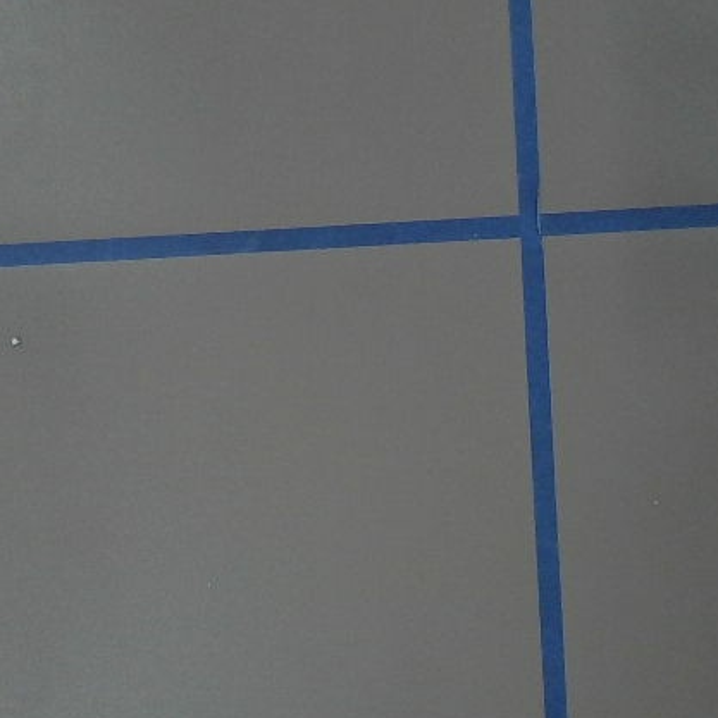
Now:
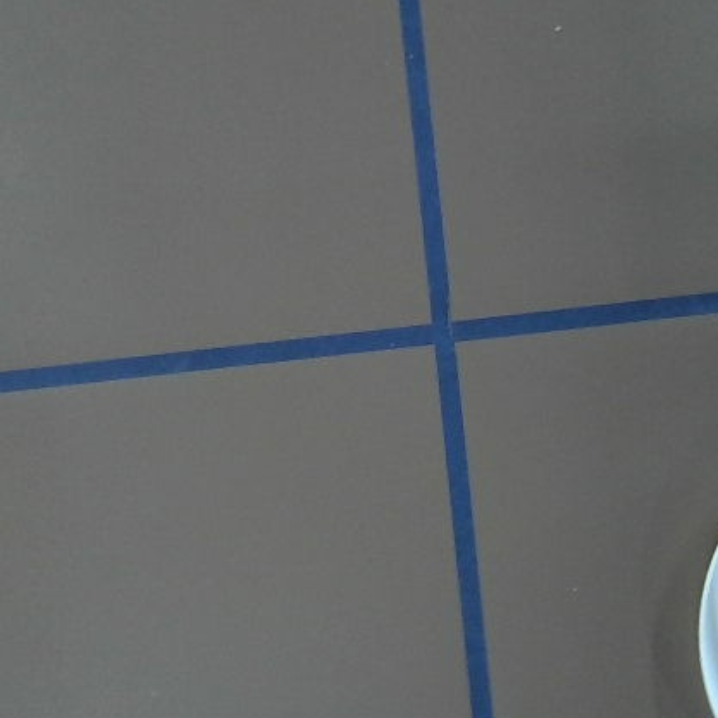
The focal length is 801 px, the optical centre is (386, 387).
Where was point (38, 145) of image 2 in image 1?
[109, 3]
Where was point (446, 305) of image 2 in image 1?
[535, 197]
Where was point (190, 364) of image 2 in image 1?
[260, 244]
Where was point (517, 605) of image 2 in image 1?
[593, 516]
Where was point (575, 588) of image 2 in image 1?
[656, 501]
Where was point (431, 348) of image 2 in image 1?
[516, 241]
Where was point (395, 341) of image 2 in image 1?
[479, 231]
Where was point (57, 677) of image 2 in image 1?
[104, 566]
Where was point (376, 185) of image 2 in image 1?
[467, 62]
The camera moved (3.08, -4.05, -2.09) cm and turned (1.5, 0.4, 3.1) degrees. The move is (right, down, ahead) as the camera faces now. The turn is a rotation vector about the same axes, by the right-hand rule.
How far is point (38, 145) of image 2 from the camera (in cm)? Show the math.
In image 1: (109, 3)
Lens distortion: small
Corrected for the turn = (109, 3) rotated by (-1.5, -0.4, -3.1) degrees = (86, 43)
Parallax in y = 43 − 145 = -102 px
Pixels from centre = 43 − 387 = -344 px
Depth = (focal length × move down − pixels from centre × move ahead) ÷ parallax = (801 × (-4.05) − (-344) × (-2.09)) ÷ (-102) = (-3244.05 − 718.96) ÷ (-102) = -3963.01 ÷ (-102) = 38.9 cm
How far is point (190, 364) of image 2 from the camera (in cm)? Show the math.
In image 1: (260, 244)
Lens distortion: small
Corrected for the turn = (260, 244) rotated by (-1.5, -0.4, -3.1) degrees = (248, 273)
Parallax in y = 273 − 364 = -91 px
Pixels from centre = 273 − 387 = -114 px
Depth = (focal length × move down − pixels from centre × move ahead) ÷ parallax = (801 × (-4.05) − (-114) × (-2.09)) ÷ (-91) = (-3244.05 − 238.26) ÷ (-91) = -3482.31 ÷ (-91) = 38.3 cm
